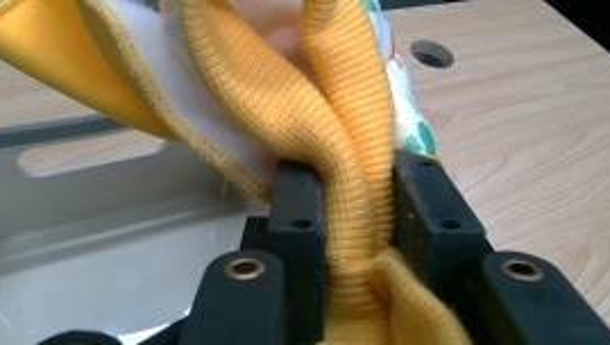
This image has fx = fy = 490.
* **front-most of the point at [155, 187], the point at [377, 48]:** the point at [377, 48]
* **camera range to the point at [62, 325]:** 0.281 m
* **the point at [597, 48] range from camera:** 0.607 m
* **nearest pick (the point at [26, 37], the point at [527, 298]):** the point at [527, 298]
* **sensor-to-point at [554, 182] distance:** 0.437 m
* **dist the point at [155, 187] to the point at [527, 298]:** 0.291 m
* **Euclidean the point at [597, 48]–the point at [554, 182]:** 0.276 m
